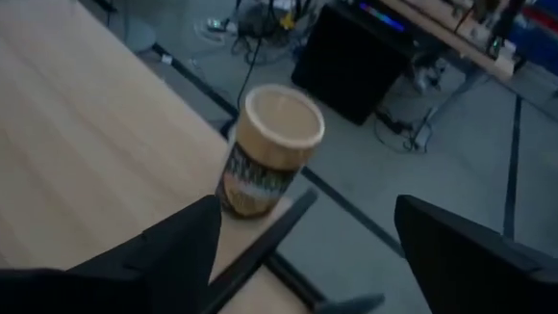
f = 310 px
Looking at point (x=482, y=297) and point (x=214, y=22), the one further back is point (x=214, y=22).
Measured in 3D, the distance from point (x=464, y=13) to point (x=60, y=195) is 2.46 m.
Point (x=426, y=147) lies at a distance from point (x=343, y=204) of about 1.04 m.
In camera coordinates, point (x=60, y=195) has a depth of 0.24 m.
